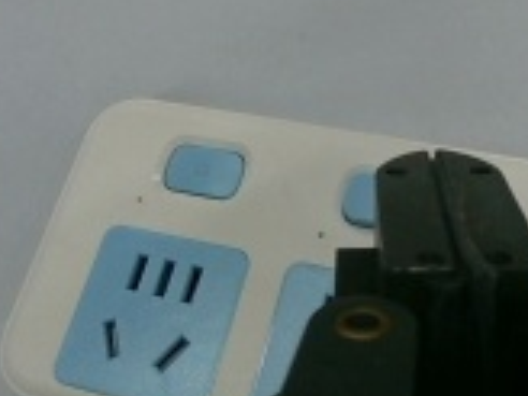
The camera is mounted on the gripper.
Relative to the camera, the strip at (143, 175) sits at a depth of 16.3 cm.
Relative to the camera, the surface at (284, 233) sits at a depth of 14.8 cm.
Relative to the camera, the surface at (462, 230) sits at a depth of 8.7 cm.
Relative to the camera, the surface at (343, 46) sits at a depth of 19.6 cm.
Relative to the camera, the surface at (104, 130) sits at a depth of 17.0 cm.
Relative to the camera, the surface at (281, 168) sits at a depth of 15.4 cm.
